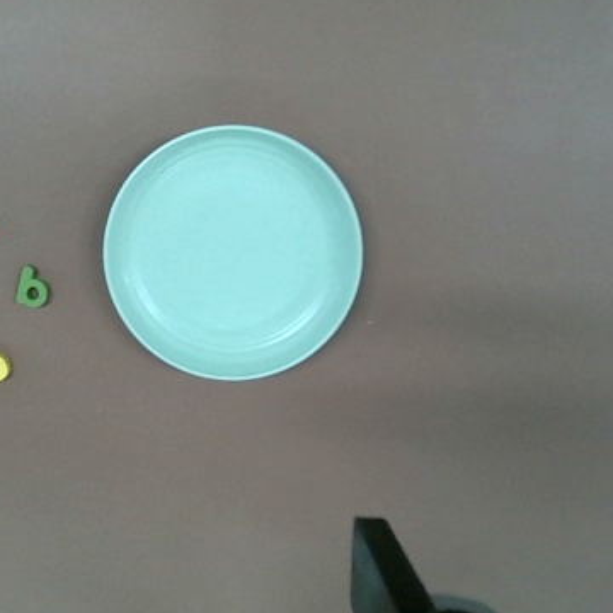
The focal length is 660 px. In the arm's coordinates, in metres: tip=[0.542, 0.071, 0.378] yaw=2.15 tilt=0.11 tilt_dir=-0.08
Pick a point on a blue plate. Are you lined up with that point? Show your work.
Blue plate: pixel (232, 251)
Spot straight below the gripper: (221, 273)
Offset right in the image ≈ 0.008 m
Offset up in the image ≈ 0.018 m
Image right, in the arm's axes = (cos(yaw), sin(yaw)) = (cos(2.15), sin(2.15)) = (-0.547, 0.837)
Image up, in the arm's axes = (-sin(yaw), cos(yaw)) = (-0.837, -0.547)
Move = offset right · image right + offset up · image up = 0.008 · (-0.547, 0.837) + 0.018 · (-0.837, -0.547) = (-0.019, -0.003) m
Target = tip + move = (0.542, 0.071) + (-0.019, -0.003) = (0.523, 0.068) m
Distance to move = √((-0.019)² + (-0.003)²) = 0.019 m
Lined up (within 0.02 m)? 0.019 < 0.02, so yes
